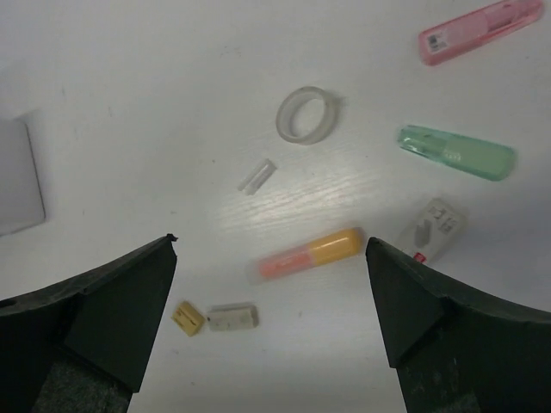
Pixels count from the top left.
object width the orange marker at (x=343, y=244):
2.0 cm
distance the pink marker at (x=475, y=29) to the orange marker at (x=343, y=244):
19.7 cm
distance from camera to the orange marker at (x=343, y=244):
29.5 cm
